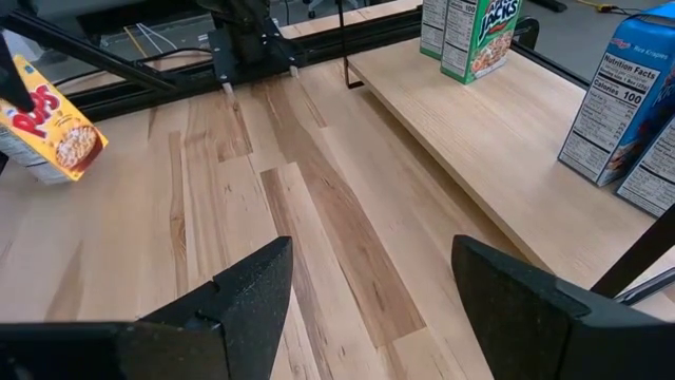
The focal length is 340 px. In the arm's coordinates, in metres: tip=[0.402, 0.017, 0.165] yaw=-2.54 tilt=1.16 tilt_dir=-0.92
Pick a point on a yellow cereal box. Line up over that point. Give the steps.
Yellow cereal box: at (53, 141)
Where the gripper would land: below the image
Offset right in the image ≈ -0.351 m
Offset up in the image ≈ 0.240 m
Image right, in the arm's axes = (cos(yaw), sin(yaw)) = (cos(-2.54), sin(-2.54)) = (-0.824, -0.566)
Image up, in the arm's axes = (-sin(yaw), cos(yaw)) = (0.566, -0.824)
Move = offset right × image right + offset up × image up = -0.351 × (-0.824, -0.566) + 0.240 × (0.566, -0.824) = (0.425, 0.001) m
Goal = tip + move = (0.402, 0.017) + (0.425, 0.001) = (0.827, 0.018) m
Length of the move = √(0.425² + 0.001²) = 0.425 m
Already lined up (within 0.02 m)? 0.425 ≥ 0.02, so no
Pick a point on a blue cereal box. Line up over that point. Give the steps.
Blue cereal box: at (627, 109)
Where the gripper would land: below the image
Offset right in the image ≈ 0.179 m
Offset up in the image ≈ 0.142 m
Image right, in the arm's axes = (cos(yaw), sin(yaw)) = (cos(-2.54), sin(-2.54)) = (-0.824, -0.566)
Image up, in the arm's axes = (-sin(yaw), cos(yaw)) = (0.566, -0.824)
Move = offset right × image right + offset up × image up = 0.179 × (-0.824, -0.566) + 0.142 × (0.566, -0.824) = (-0.067, -0.218) m
Goal = tip + move = (0.402, 0.017) + (-0.067, -0.218) = (0.335, -0.201) m
Length of the move = √((-0.067)² + (-0.218)²) = 0.228 m
Already lined up (within 0.02 m)? 0.228 ≥ 0.02, so no
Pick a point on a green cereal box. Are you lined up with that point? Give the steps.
Green cereal box: at (479, 19)
Where the gripper would land: below the image
Offset right in the image ≈ 0.121 m
Offset up in the image ≈ 0.305 m
Image right, in the arm's axes = (cos(yaw), sin(yaw)) = (cos(-2.54), sin(-2.54)) = (-0.824, -0.566)
Image up, in the arm's axes = (-sin(yaw), cos(yaw)) = (0.566, -0.824)
Move = offset right × image right + offset up × image up = 0.121 × (-0.824, -0.566) + 0.305 × (0.566, -0.824) = (0.073, -0.320) m
Goal = tip + move = (0.402, 0.017) + (0.073, -0.320) = (0.475, -0.303) m
Length of the move = √(0.073² + (-0.320)²) = 0.328 m
Lined up (within 0.02 m)? 0.328 ≥ 0.02, so no
